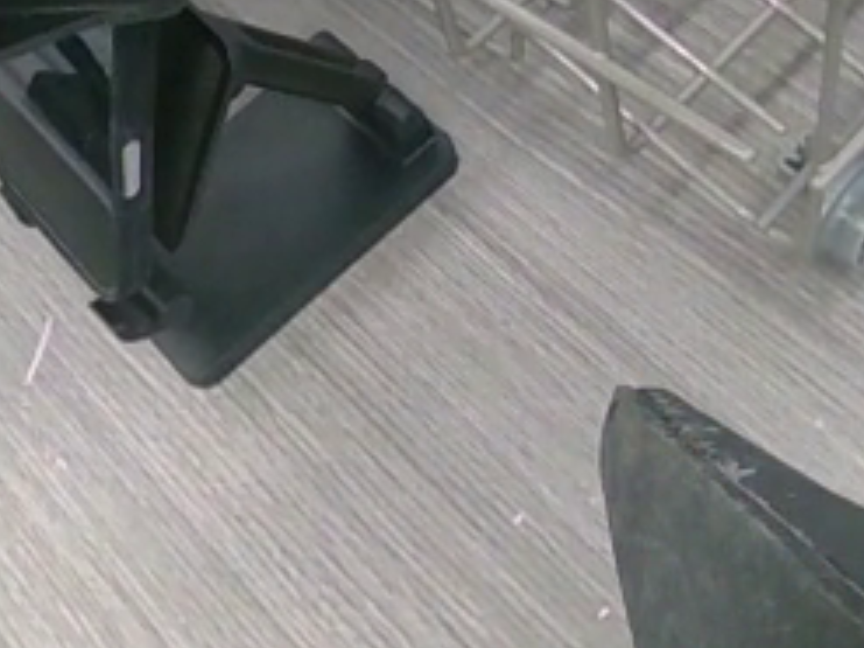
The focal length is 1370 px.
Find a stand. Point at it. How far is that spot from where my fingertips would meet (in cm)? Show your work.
Where the fingertips would meet: at (266, 424), depth ≈ 14.9 cm
Stand: at (183, 190), depth ≈ 35.6 cm
Forward = object depth - fingertip depth = 35.6 - 14.9 = 20.7 cm
Right of the fingertips ≈ -2.5 cm
Down from the fingertips ≈ -3.5 cm
Distance = √(forward² + right² + down²) = √(20.7² + (-2.5)² + (-3.5)²) = 21.1 cm
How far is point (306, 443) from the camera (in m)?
0.411
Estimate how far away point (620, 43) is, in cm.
44.2
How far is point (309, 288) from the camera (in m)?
0.430
